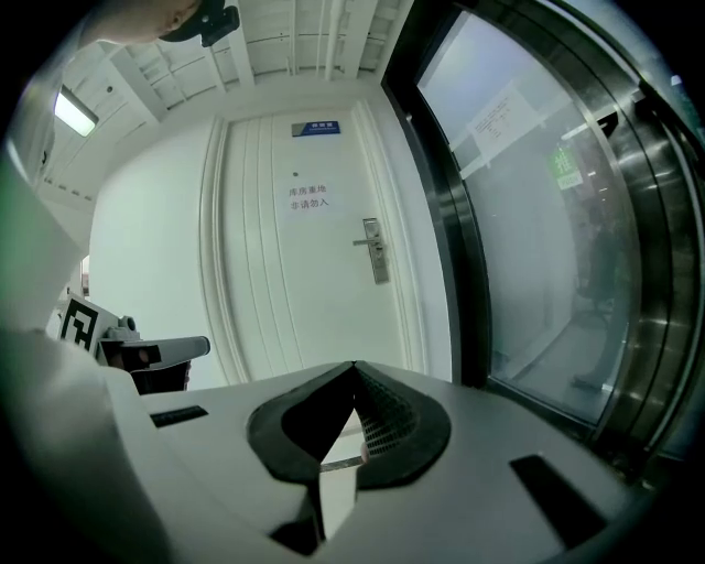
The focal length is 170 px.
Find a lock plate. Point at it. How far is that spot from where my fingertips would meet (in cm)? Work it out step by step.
Where the fingertips would meet: at (343, 358), depth ≈ 10.7 cm
Lock plate: at (375, 248), depth ≈ 81.9 cm
Ahead = object depth − fingertip depth = 81.9 − 10.7 = 71.2 cm
Right of the fingertips ≈ 11.3 cm
Down from the fingertips ≈ -21.2 cm
Distance = √(ahead² + right² + down²) = √(71.2² + 11.3² + (-21.2)²) = 75.1 cm
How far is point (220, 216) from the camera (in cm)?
67.2
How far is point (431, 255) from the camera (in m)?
0.842
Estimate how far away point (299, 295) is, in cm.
75.4
